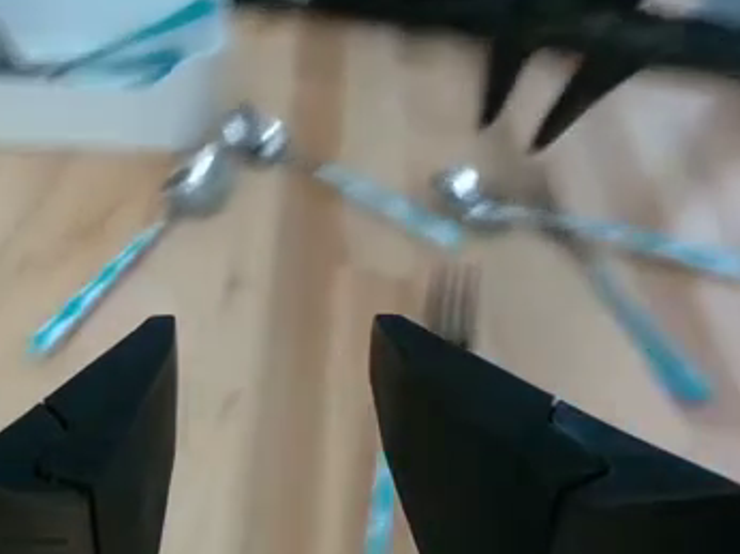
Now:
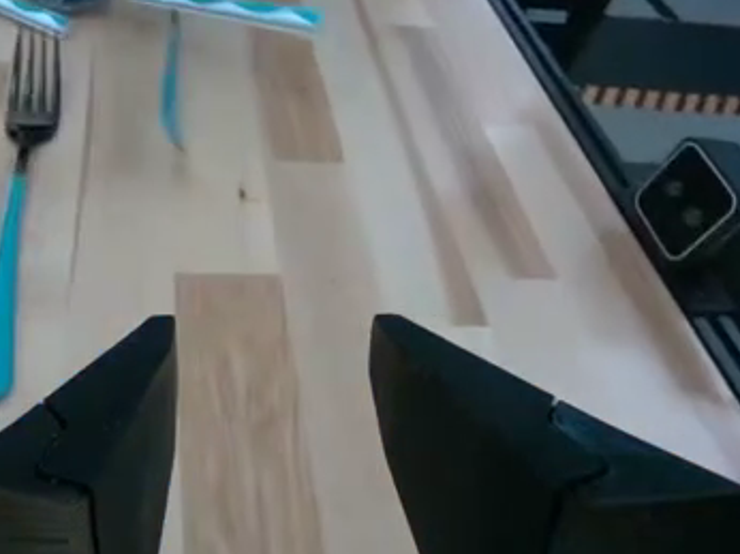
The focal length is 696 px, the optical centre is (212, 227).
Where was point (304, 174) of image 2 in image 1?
[725, 443]
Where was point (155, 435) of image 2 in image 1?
on the gripper
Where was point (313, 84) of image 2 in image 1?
[707, 328]
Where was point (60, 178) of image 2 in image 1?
hidden
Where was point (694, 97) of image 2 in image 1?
out of view
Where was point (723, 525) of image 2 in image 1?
on the gripper
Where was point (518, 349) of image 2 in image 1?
out of view
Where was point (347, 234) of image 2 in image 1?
out of view
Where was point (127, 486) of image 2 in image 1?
on the gripper
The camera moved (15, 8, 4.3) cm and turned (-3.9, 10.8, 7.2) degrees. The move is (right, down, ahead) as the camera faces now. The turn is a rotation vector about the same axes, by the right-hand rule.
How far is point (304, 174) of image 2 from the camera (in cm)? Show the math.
Same point in image 1: (725, 443)
Lens distortion: too large to triangulate
Depth ≈ 34.6 cm
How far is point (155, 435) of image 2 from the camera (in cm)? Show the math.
Same point in image 1: it moves with the camera, so can't triangulate
Depth ≈ 8.3 cm
